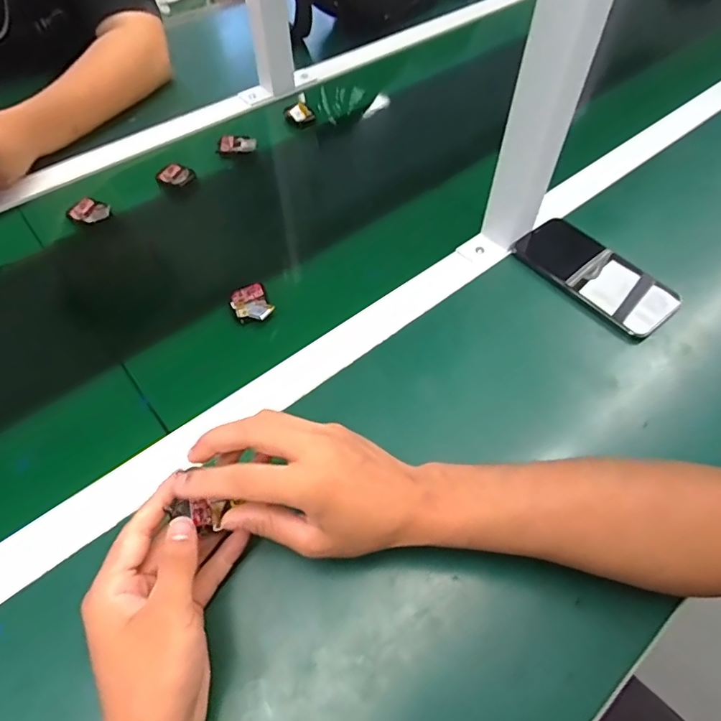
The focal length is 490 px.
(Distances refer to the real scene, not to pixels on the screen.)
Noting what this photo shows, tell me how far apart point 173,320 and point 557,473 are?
2.492ft

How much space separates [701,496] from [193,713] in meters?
0.317

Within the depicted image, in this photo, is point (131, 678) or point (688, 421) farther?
point (688, 421)

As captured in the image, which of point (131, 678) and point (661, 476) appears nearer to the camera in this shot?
point (131, 678)

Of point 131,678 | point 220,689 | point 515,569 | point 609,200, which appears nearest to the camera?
point 131,678

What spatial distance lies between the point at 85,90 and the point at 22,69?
8.98 inches

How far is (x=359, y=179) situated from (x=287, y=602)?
0.826m

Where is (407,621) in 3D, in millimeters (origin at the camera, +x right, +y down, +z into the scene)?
(31, 175, 330)

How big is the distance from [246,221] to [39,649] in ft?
2.318

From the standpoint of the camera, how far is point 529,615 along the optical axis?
33.1cm

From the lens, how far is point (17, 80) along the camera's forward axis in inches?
29.48

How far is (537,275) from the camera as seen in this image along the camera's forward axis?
1.652 feet

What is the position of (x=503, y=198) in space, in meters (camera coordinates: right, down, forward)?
(0.144, -0.162, 0.494)

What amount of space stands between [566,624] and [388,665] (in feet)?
0.396

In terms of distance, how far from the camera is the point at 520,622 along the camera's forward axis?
0.329 meters

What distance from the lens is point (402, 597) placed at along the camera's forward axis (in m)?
0.337

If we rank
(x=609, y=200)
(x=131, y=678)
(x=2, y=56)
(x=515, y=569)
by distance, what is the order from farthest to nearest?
(x=2, y=56), (x=609, y=200), (x=515, y=569), (x=131, y=678)

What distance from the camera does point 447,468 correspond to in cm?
33.2

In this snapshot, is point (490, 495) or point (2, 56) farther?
point (2, 56)

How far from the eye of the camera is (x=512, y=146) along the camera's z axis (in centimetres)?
45.2

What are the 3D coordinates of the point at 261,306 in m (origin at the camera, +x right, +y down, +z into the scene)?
(-0.095, -0.052, 0.473)

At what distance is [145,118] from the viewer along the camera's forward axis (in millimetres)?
699

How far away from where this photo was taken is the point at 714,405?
44.3cm
